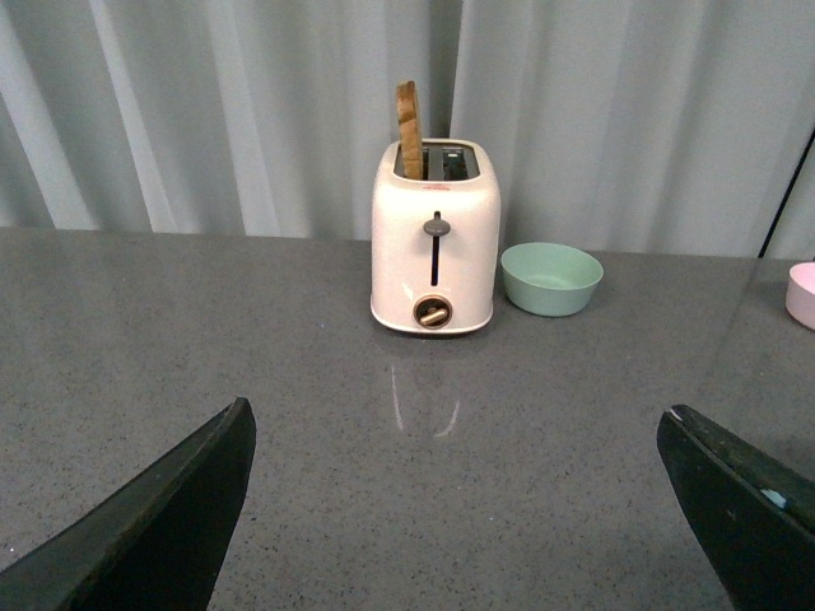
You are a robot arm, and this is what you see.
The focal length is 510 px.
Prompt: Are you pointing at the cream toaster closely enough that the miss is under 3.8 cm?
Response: nope

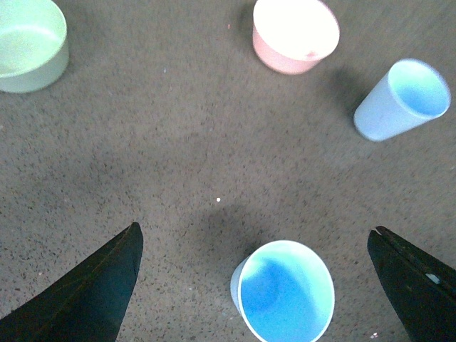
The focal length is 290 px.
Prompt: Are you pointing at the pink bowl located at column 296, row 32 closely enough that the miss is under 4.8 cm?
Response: nope

